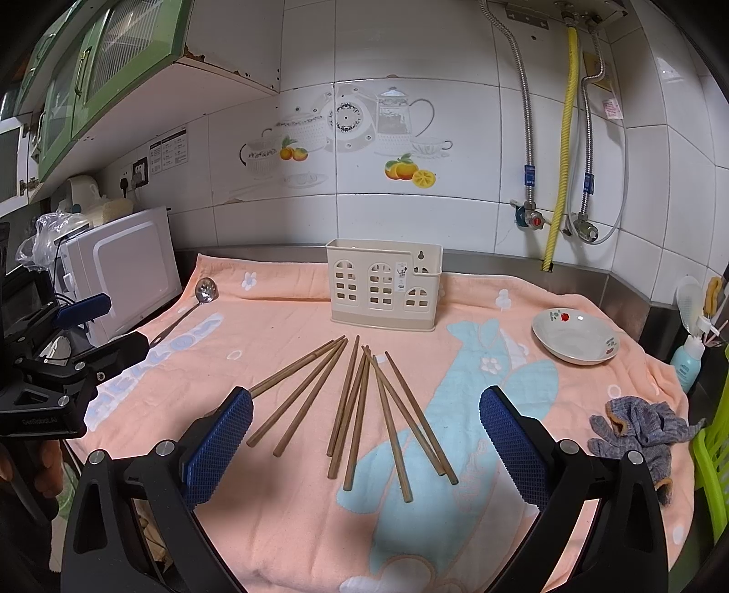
Q: how far away is pixel (500, 307) from the camera in this shot
Answer in a sentence.
A: From the look of it, pixel (500, 307) is 0.533 meters from the camera.
Q: Can you tell how far the chopsticks at (359, 405) is from the camera? Answer in a sentence.
A: The range from the camera to the chopsticks at (359, 405) is 0.328 meters.
Q: Give me the range from the camera to the utensil holder at (384, 284). Answer in a sentence.
A: From the look of it, the utensil holder at (384, 284) is 0.461 meters from the camera.
